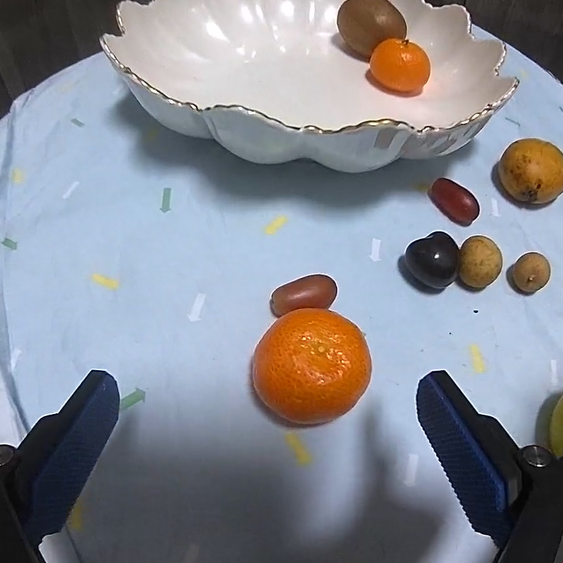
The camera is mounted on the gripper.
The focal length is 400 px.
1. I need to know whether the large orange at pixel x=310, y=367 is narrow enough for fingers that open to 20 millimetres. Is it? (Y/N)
N
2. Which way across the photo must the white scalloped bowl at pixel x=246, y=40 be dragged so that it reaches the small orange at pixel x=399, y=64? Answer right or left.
right
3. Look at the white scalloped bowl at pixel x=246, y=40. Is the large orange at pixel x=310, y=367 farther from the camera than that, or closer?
closer
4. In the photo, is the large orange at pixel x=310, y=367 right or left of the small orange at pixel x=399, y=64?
left
